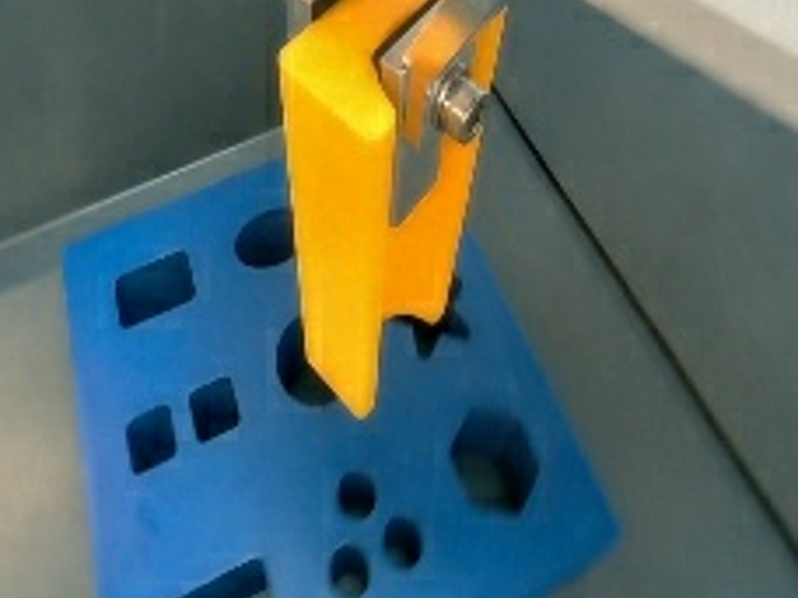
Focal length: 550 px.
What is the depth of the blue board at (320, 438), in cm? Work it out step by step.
Actual size ≈ 23.7 cm
Endpoints: (84, 464), (560, 413)
Size in the image = √((560 − 84)² + (464 − 413)²) = 479 px
Distance from the camera = focal length × actual size / size in the image = 550 × 23.7 / 479 = 27.2 cm
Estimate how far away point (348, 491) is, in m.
0.270
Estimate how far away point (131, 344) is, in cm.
29.4
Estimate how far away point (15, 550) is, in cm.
29.6
